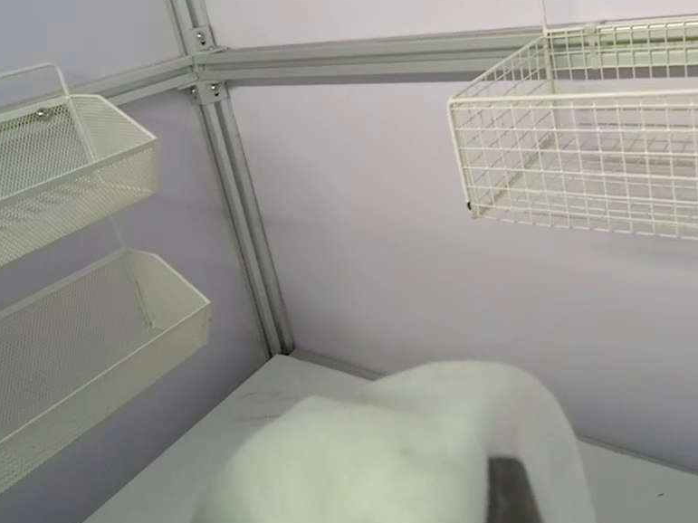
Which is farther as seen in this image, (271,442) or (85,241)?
(85,241)

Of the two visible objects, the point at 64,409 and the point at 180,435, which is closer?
the point at 64,409

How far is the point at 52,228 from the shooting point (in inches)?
22.99

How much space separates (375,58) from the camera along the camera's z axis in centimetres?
59.9

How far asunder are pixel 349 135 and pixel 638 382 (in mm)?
390

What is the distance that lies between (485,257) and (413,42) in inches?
8.84

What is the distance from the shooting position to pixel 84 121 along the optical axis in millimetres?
681

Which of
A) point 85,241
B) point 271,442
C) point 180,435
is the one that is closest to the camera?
point 271,442

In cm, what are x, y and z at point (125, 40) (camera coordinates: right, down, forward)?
(-25.1, -24.3, 73.5)

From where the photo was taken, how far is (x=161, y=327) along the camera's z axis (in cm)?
76.7

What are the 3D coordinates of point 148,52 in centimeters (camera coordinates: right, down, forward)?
(-23.3, -23.7, 75.6)

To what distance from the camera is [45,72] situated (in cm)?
68.1

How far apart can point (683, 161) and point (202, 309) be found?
48.1 cm

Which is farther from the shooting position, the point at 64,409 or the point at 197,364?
the point at 197,364

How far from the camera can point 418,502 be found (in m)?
0.079

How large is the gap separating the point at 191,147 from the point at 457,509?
2.600ft

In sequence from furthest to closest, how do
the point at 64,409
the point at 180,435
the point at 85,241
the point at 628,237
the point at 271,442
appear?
1. the point at 180,435
2. the point at 85,241
3. the point at 64,409
4. the point at 628,237
5. the point at 271,442

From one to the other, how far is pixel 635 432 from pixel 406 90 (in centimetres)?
39.9

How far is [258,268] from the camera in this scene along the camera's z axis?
909 millimetres

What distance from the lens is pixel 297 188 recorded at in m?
0.796

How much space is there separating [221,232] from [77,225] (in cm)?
28.3

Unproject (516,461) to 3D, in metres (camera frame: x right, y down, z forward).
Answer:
(0.026, 0.027, 0.094)

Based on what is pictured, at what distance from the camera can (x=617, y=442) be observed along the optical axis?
0.629 m
